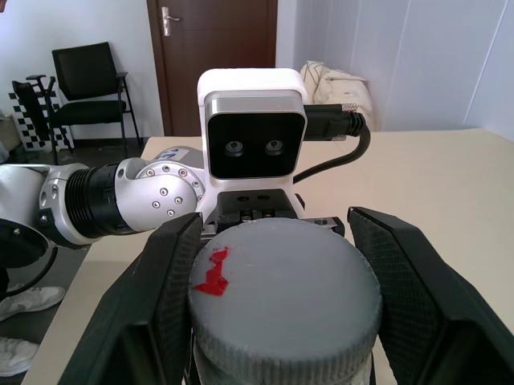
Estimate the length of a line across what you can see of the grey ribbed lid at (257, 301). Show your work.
Physical span ≈ 4.4 cm
Endpoints: (189, 301), (381, 301)
Span in pixels = 381 - 189 = 192 px
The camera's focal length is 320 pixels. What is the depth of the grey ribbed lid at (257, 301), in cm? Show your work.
Depth = focal length × physical span / span in pixels = 320 × 4.4 / 192 = 7.3 cm
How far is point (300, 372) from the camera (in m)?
0.061
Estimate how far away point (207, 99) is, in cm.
13.1
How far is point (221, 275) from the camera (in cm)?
7.7
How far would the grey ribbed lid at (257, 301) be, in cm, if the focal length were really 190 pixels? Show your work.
Depth = focal length × physical span / span in pixels = 190 × 4.4 / 192 = 4.4 cm
